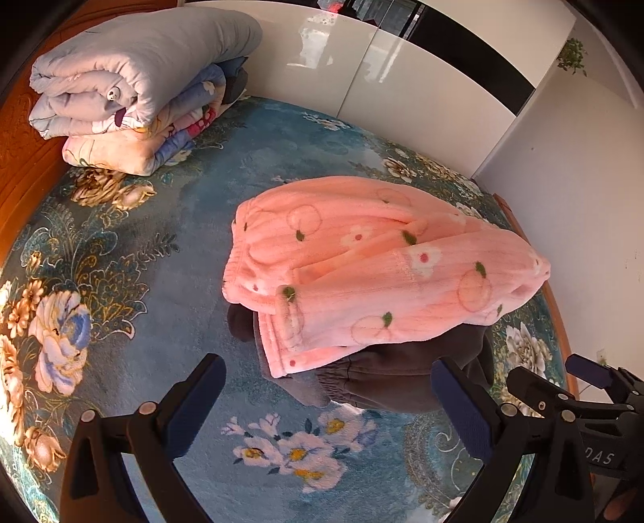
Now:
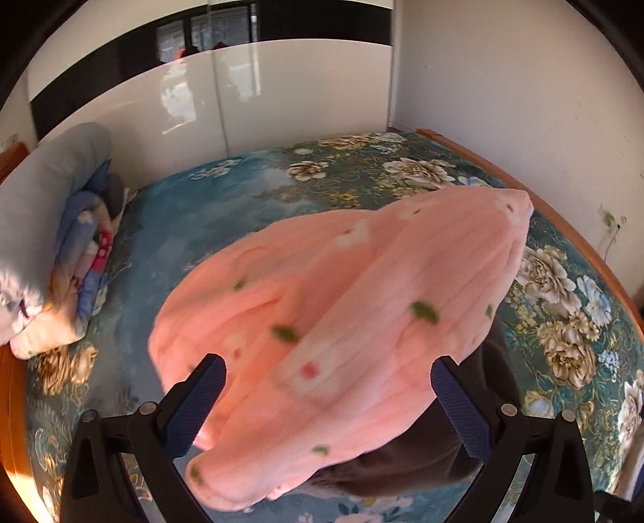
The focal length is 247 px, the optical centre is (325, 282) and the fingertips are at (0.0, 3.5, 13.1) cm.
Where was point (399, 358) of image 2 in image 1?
[460, 282]
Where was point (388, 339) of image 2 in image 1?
[460, 269]
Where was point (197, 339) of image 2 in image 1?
[325, 215]
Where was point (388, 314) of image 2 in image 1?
[465, 257]
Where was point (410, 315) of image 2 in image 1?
[474, 266]
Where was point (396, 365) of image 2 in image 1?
[457, 285]
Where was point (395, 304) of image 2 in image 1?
[469, 255]
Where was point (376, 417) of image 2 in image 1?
[430, 312]
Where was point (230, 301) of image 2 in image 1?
[373, 205]
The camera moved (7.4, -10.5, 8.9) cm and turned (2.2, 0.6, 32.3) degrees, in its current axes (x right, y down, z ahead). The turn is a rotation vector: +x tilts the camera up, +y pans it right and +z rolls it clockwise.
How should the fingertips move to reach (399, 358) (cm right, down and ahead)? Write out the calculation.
In image 1: (460, 282)
Lens distortion: too large to triangulate
Estimated depth ≈ 13.6 cm
Right of the camera ≈ 4.4 cm
Down from the camera ≈ 4.5 cm
Offset = (right, down, depth) - fingertips = (4.4, 4.5, 13.6) - (0.0, 3.5, 13.1) = (4.4, 1.0, 0.5) cm
If I closed now, would that point be between the fingertips? maybe
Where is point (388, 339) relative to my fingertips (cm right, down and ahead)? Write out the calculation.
In image 1: (460, 269)
Lens distortion: too large to triangulate
Estimated depth ≈ 13.7 cm
Right of the camera ≈ 3.7 cm
Down from the camera ≈ 3.3 cm
Offset = (right, down, depth) - fingertips = (3.7, 3.3, 13.7) - (0.0, 3.5, 13.1) = (3.7, -0.2, 0.6) cm
If I closed now, would that point be between the fingertips? maybe
